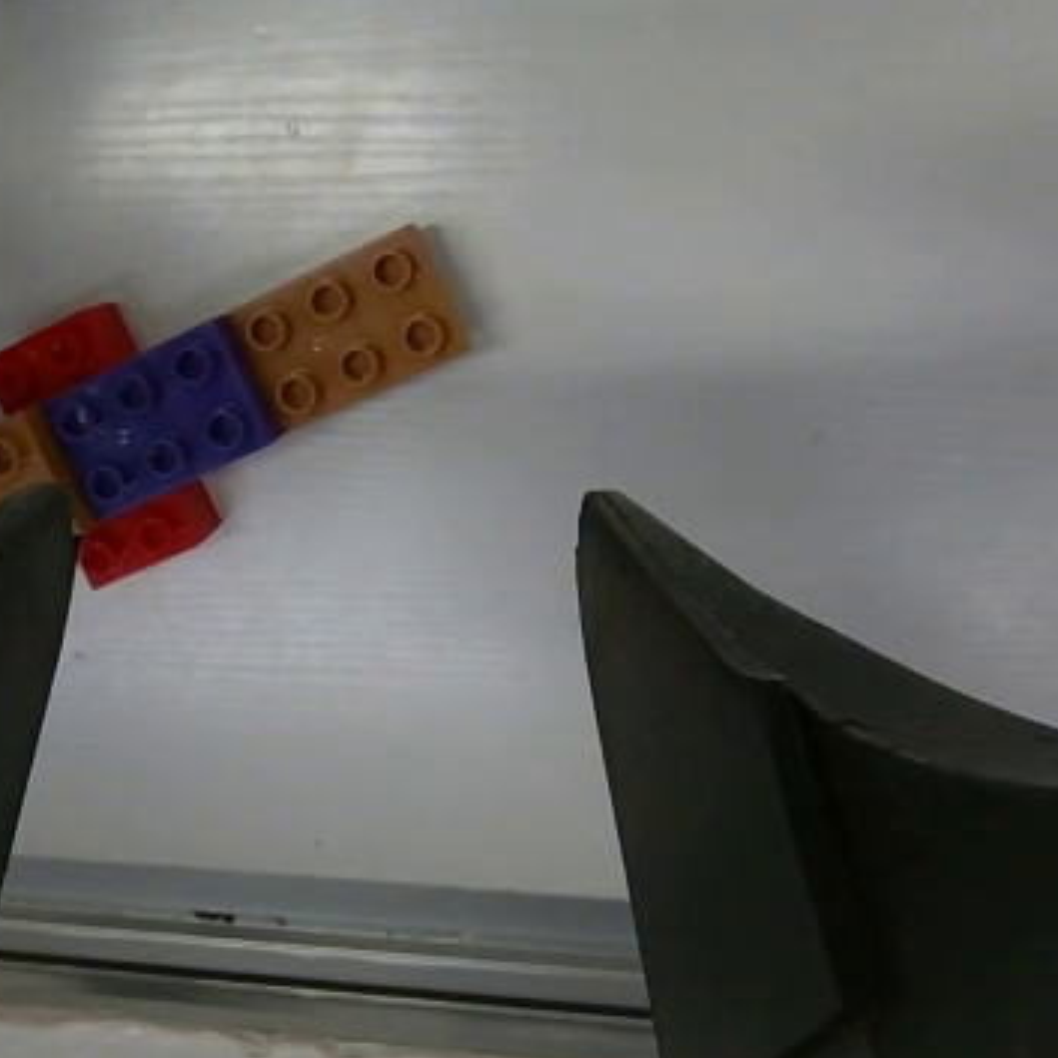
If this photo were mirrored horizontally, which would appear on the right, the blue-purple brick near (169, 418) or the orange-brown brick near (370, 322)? the blue-purple brick
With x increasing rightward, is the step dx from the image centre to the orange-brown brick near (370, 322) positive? no
